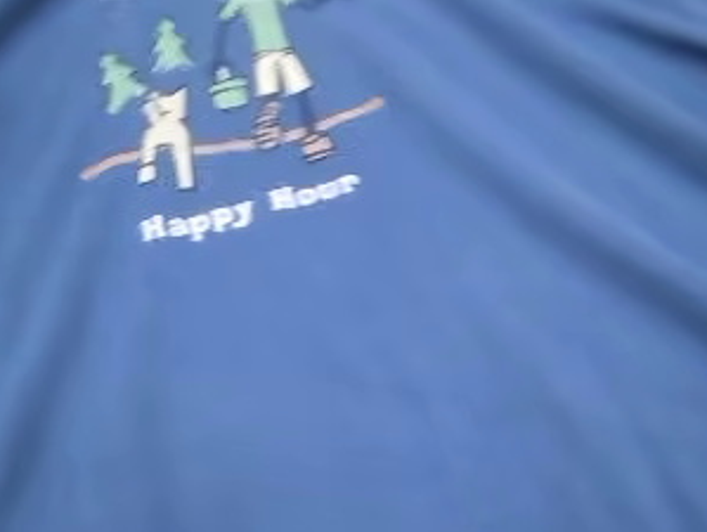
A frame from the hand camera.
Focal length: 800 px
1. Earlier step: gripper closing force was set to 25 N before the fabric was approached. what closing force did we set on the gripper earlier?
The gripper closing force was set to 25 N.
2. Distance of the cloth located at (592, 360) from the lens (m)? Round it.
0.25m
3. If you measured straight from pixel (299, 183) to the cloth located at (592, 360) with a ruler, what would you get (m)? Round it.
0.12m
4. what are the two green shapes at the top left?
printed green trees
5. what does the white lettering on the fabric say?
Happy Hour
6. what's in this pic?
A blue piece of clothing, likely a T-shirt, fills the view, with a cartoon print of a person and an animal above the words "Happy Hour".
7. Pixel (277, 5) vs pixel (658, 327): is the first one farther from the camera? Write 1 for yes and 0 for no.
1
